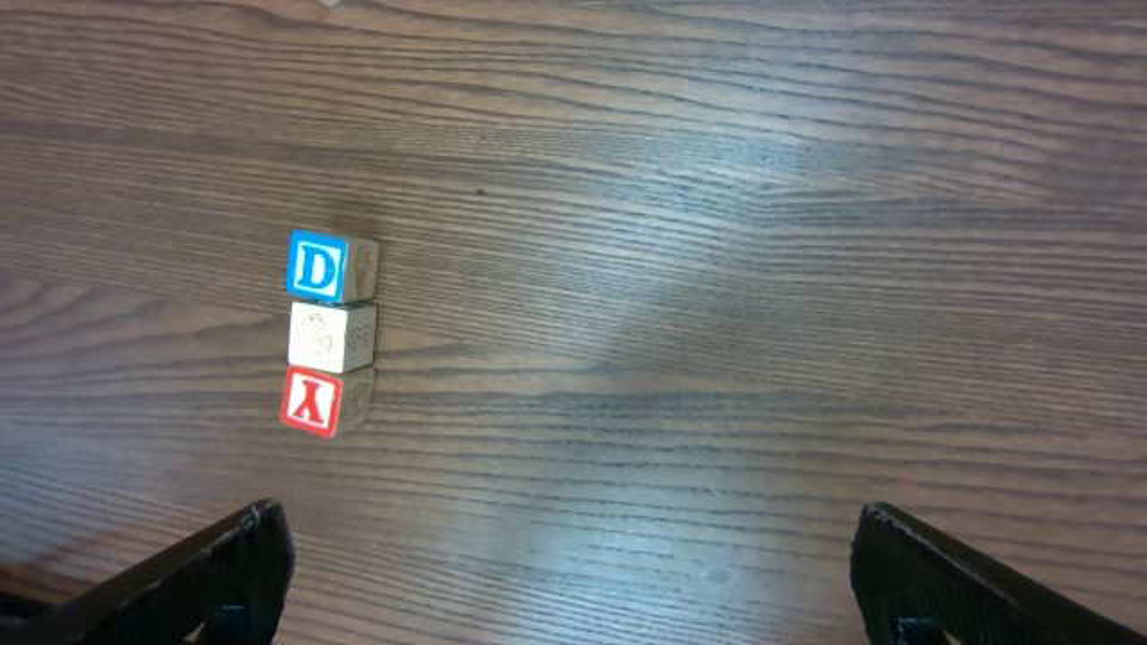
1. Which way must the camera pan, left or right, for the whitish block at column 332, row 330 to leave the frame without ever passing the middle?
Right
2. Is the whitish block at column 332, row 330 most distant from the right or left edge of the photo?
Right
